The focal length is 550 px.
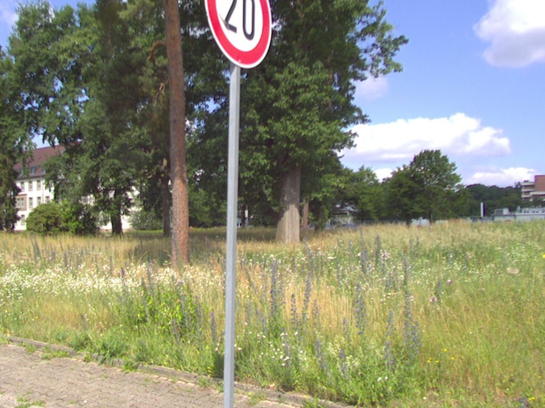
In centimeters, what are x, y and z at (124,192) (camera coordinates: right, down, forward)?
(-1406, -114, 5089)

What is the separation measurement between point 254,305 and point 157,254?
1611 centimetres

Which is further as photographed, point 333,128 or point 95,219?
point 95,219

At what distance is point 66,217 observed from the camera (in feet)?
151

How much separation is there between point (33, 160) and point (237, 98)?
185 ft

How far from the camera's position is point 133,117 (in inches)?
655

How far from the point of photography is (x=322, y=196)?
3400 cm

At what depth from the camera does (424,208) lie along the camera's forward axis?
81.9 m

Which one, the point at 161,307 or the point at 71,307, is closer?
the point at 161,307

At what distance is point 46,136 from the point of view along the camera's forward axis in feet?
184

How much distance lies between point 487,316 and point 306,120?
2125 centimetres

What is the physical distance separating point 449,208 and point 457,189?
305 centimetres

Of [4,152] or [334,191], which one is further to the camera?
[4,152]

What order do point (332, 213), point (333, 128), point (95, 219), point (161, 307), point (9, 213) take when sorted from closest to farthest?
point (161, 307) < point (333, 128) < point (332, 213) < point (95, 219) < point (9, 213)

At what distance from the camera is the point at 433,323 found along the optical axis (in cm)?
660

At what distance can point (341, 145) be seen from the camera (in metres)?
32.0

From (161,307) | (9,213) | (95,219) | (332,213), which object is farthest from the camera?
(9,213)

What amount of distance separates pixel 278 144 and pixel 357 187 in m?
45.9

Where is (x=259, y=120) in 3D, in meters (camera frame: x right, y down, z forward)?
(-0.77, -4.14, 28.56)

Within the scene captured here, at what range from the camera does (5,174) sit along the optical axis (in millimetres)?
63199

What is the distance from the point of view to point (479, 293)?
390 inches

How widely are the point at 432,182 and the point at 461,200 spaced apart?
4981mm

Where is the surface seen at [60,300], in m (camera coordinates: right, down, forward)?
(-3.03, 1.35, 7.47)
